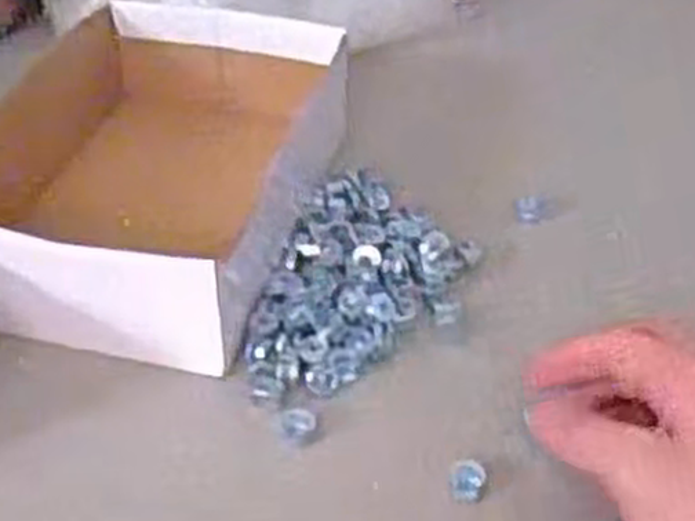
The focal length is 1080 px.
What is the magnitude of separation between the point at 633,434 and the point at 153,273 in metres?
0.215

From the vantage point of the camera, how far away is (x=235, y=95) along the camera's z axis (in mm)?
652

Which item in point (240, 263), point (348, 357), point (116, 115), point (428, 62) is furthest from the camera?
point (428, 62)

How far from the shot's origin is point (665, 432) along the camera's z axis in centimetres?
39.1

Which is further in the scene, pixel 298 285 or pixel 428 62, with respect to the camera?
pixel 428 62

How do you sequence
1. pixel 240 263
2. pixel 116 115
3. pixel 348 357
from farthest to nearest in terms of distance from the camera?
pixel 116 115, pixel 240 263, pixel 348 357

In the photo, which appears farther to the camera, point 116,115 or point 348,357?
point 116,115

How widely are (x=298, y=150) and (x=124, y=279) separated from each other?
0.186 metres

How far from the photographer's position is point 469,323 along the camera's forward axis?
516mm

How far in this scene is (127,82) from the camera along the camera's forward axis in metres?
0.634

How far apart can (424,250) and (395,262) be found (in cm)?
1.8

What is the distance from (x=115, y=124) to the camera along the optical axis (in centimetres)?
63.2

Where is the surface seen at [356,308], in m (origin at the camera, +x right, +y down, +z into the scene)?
(0.004, 0.022, 0.508)

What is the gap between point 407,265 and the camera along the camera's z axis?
0.529 meters

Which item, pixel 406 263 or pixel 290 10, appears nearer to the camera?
pixel 406 263

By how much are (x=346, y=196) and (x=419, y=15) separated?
7.32 inches

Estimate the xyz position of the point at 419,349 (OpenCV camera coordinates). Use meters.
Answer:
(0.033, 0.041, 0.502)

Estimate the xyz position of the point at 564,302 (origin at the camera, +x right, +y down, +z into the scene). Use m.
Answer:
(0.104, 0.020, 0.526)

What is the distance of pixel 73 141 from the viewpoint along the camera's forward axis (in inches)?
24.45

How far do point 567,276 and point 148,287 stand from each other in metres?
0.205

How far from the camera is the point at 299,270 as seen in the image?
1.739 ft

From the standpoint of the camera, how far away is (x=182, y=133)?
646 mm

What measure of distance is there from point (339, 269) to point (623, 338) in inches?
5.63
